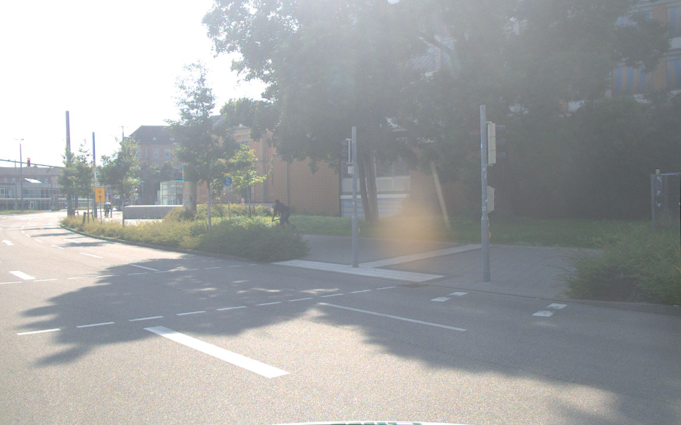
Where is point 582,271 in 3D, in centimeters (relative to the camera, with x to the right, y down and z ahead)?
(398, 100, 965)

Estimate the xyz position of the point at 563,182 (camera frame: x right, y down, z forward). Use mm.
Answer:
(10141, -1190, 26703)

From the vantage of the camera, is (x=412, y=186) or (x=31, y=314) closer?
(x=31, y=314)

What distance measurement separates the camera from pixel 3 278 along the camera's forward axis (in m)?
13.3

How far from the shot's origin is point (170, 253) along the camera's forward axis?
21.1 m

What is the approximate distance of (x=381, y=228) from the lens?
25595 mm

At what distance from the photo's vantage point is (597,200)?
85.4 feet

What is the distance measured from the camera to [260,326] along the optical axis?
7.66 metres

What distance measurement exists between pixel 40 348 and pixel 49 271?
9.63m

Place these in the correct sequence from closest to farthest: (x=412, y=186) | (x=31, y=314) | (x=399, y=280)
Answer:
(x=31, y=314) < (x=399, y=280) < (x=412, y=186)

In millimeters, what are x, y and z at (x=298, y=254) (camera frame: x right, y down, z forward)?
(-1482, 1348, 17664)

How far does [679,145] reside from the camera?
24254 millimetres

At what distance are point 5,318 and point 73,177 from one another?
117 feet

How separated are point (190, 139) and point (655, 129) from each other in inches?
764

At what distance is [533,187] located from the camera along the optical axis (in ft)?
99.9

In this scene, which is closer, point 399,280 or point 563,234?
point 399,280

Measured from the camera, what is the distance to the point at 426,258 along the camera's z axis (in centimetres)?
1585

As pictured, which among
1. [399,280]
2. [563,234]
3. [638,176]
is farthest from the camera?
[638,176]

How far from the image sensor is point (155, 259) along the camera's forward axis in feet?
60.7

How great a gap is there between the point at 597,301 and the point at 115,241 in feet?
82.9

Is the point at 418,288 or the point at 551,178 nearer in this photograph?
the point at 418,288

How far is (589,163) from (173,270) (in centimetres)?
1927

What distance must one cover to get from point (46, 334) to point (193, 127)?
46.3 feet
